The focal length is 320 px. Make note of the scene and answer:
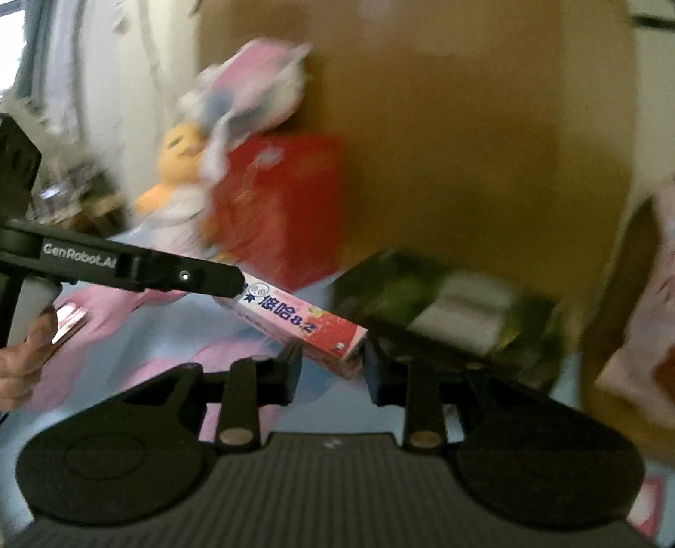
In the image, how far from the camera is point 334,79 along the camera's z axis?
1.307 feet

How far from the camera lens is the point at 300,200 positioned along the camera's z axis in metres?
0.384

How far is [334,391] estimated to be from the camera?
0.880 feet

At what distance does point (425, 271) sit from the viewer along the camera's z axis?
333 mm

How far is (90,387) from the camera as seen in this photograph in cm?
23.8

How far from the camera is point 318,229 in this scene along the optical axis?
42.6cm

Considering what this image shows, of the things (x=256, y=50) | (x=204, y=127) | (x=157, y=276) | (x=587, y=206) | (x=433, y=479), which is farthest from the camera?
(x=204, y=127)

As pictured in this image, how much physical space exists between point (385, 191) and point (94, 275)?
363 millimetres

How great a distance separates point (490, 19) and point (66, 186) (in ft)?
3.032

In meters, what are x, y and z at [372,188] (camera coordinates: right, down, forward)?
(0.049, -0.120, 0.437)

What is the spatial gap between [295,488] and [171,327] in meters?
0.346

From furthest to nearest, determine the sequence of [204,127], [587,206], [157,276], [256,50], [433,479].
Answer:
[204,127]
[256,50]
[587,206]
[157,276]
[433,479]

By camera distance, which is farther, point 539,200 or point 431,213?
point 431,213

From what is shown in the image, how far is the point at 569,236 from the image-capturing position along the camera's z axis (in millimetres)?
301

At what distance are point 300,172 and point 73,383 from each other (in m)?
0.356

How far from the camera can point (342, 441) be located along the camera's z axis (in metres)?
0.055

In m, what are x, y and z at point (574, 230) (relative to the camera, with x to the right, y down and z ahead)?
(0.274, -0.048, 0.294)

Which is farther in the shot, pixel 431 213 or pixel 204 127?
pixel 204 127

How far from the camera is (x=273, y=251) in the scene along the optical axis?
0.422m

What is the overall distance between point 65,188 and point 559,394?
102.3cm

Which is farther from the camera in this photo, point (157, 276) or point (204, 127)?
point (204, 127)

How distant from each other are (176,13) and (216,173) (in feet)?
1.970

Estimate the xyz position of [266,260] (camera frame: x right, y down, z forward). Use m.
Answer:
(-0.099, -0.019, 0.440)
